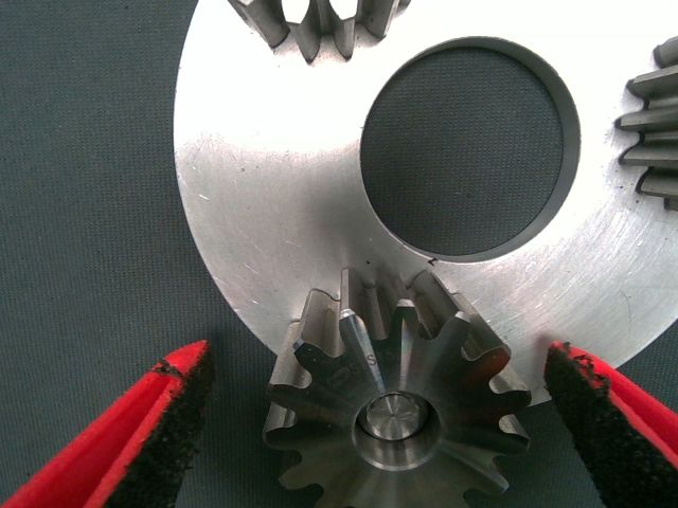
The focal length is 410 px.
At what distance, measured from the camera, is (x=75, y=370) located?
4.55 inches

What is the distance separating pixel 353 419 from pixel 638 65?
100mm

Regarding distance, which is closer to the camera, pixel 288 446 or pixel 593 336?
pixel 288 446

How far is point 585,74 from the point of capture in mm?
92

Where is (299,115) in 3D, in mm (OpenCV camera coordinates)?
(-10, -30, 93)

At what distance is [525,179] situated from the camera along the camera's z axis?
10.4cm

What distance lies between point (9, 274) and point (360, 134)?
10.2 cm

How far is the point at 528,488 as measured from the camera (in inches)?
4.97

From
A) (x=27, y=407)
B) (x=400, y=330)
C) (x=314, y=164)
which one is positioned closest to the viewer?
(x=400, y=330)

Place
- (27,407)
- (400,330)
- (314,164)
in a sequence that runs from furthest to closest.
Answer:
(27,407), (314,164), (400,330)

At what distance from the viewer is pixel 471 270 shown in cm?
10.3

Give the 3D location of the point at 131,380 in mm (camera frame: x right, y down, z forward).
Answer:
(-62, 38, 116)

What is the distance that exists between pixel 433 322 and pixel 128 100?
90mm

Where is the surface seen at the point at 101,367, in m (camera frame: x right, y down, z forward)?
(-0.070, 0.034, 0.116)

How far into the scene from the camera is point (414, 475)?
8.3 centimetres

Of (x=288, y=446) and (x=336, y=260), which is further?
(x=336, y=260)

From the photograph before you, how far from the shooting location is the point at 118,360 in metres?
0.115

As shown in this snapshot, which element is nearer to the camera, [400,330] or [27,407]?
[400,330]

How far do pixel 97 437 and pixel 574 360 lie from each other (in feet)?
0.309

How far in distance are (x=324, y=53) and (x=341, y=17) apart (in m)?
0.016

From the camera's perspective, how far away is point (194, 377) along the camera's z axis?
0.287 feet

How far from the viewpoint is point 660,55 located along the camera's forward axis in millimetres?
88

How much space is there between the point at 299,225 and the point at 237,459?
7.7cm
